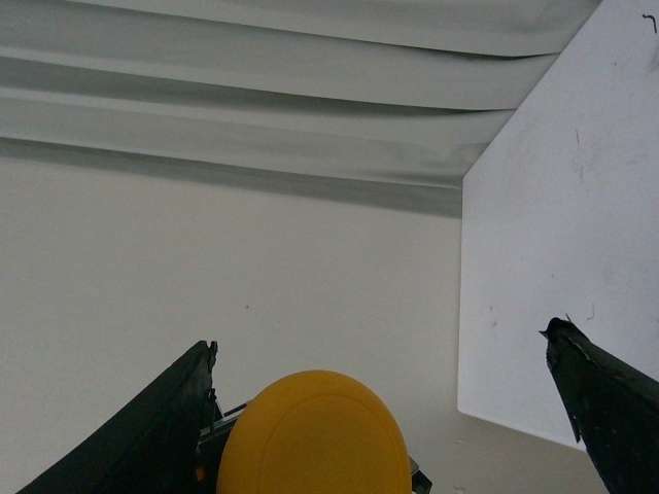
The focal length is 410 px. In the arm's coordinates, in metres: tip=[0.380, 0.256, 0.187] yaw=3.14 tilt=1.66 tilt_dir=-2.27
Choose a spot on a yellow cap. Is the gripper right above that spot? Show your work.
Yellow cap: pixel (315, 437)
Where the gripper would land: right of the image
Error right in the image ≈ -0.019 m
Error up in the image ≈ -0.020 m
Image right, in the arm's axes = (cos(yaw), sin(yaw)) = (cos(3.14), sin(3.14)) = (-1.000, 0.002)
Image up, in the arm's axes = (-sin(yaw), cos(yaw)) = (-0.002, -1.000)
Move = error right × image right + error up × image up = -0.019 × (-1.000, 0.002) + (-0.020) × (-0.002, -1.000) = (0.019, 0.020) m
Goal = tip + move = (0.380, 0.256) + (0.019, 0.020) = (0.399, 0.276) m
Distance to move = √(0.019² + 0.020²) = 0.028 m
Lined up (within 0.02 m)? 0.028 ≥ 0.02, so no
